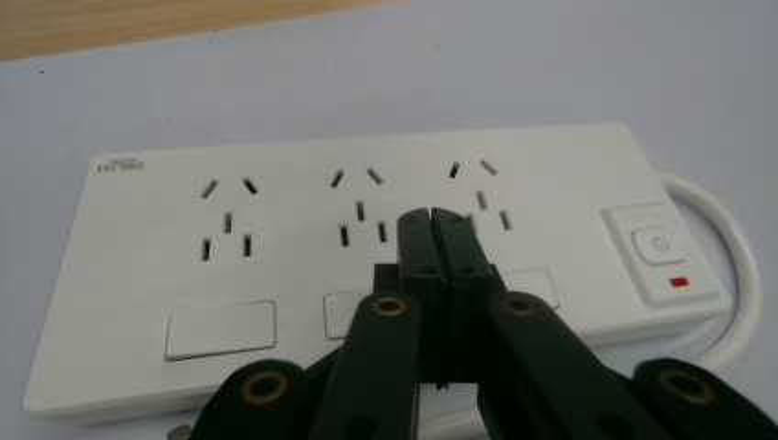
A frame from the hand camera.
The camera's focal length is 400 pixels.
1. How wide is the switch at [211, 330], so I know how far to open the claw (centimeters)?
1.4cm
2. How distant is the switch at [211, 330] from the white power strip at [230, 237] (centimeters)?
3.0cm
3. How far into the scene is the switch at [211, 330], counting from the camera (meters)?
0.112m
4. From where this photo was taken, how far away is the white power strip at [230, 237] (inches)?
5.0in
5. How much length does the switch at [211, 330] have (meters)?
0.029m
